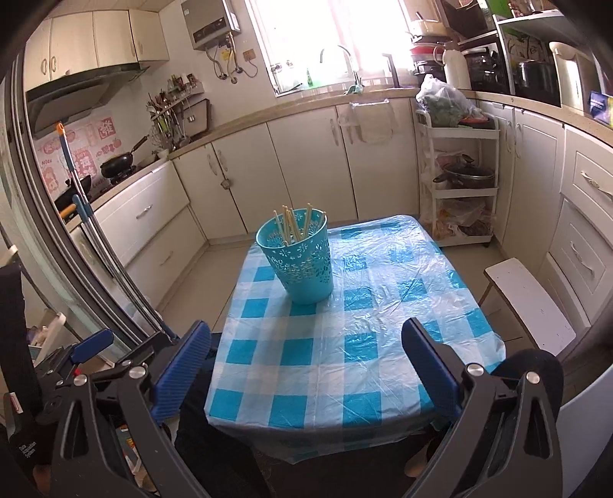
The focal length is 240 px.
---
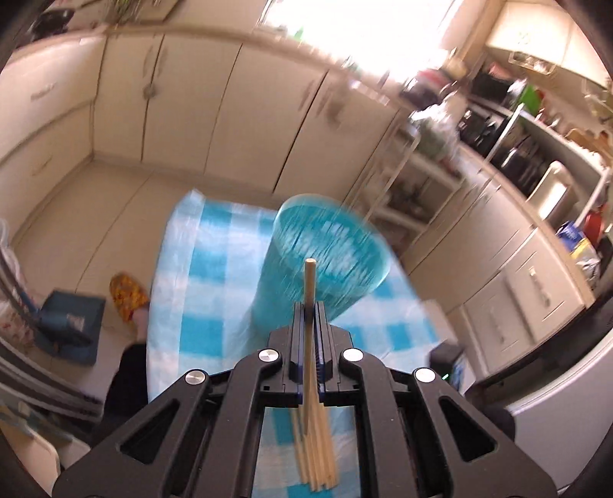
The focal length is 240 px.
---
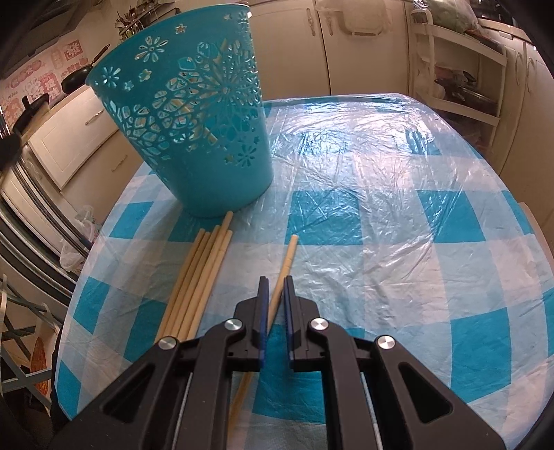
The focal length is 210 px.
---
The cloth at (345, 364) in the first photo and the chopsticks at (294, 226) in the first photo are 27 cm apart.
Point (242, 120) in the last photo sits 13 cm from the camera.
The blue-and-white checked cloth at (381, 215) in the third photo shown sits 15 cm from the camera.
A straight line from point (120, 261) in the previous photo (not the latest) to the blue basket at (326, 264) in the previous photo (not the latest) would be 77 cm long.
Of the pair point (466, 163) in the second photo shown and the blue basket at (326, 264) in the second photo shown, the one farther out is point (466, 163) in the second photo shown.
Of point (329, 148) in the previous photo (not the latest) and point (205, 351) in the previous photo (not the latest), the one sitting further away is point (329, 148) in the previous photo (not the latest).
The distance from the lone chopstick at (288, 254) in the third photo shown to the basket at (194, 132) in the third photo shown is 10 cm.
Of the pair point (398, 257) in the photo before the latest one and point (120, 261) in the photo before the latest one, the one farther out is point (398, 257) in the photo before the latest one.
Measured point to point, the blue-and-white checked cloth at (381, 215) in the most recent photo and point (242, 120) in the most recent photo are 12 cm apart.
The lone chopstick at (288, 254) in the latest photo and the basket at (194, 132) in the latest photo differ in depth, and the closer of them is the basket.
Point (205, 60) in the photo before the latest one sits 67 cm from the camera.
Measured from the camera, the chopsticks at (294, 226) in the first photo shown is 46 cm away.
